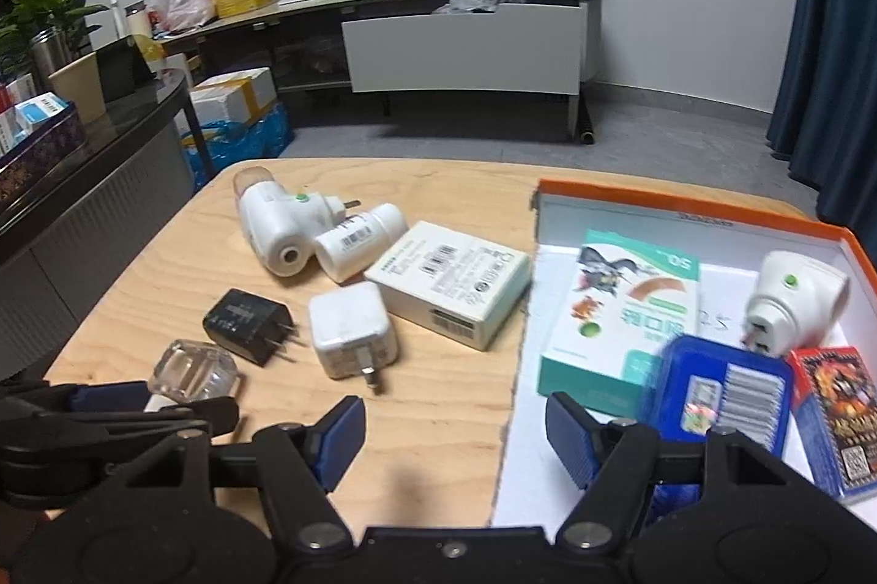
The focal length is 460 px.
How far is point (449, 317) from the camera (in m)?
0.235
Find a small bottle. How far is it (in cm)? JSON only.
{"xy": [347, 249], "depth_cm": 26.9}
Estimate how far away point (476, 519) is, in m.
0.175
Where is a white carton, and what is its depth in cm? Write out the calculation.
Position in the image: (456, 285)
Edges: (386, 253), (512, 306)
Apparent size = √((512 - 386)² + (306 - 253)²) = 137 px
Real size ≈ 7.9 cm
Distance = focal length × real size / apparent size = 460 × 7.9 / 137 = 26.5 cm
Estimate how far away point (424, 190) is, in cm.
36.2
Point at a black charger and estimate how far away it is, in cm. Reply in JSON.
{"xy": [249, 324], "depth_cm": 23.5}
